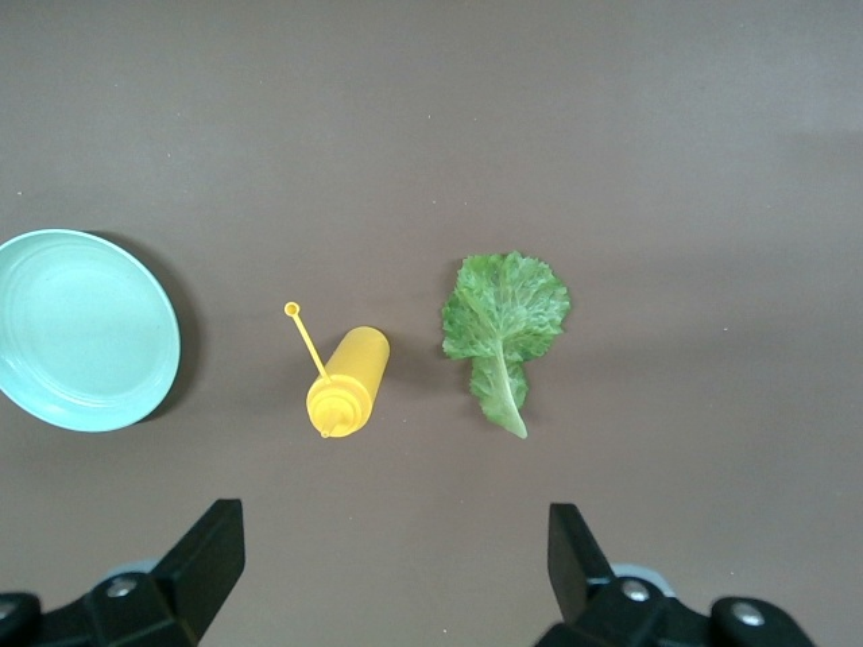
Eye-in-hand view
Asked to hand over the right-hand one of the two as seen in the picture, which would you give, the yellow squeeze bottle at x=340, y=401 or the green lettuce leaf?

the green lettuce leaf

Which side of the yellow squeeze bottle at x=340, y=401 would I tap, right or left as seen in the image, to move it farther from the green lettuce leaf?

right

